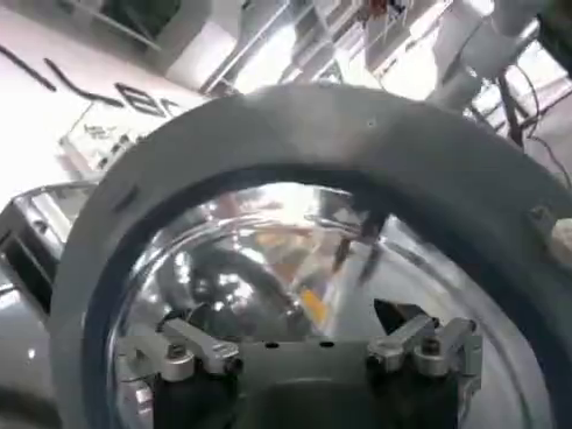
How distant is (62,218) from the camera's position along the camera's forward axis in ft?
2.005

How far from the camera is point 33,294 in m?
0.608

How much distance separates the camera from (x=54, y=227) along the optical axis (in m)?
0.597

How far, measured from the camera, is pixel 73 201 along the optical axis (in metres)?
0.649

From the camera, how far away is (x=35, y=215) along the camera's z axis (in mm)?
600
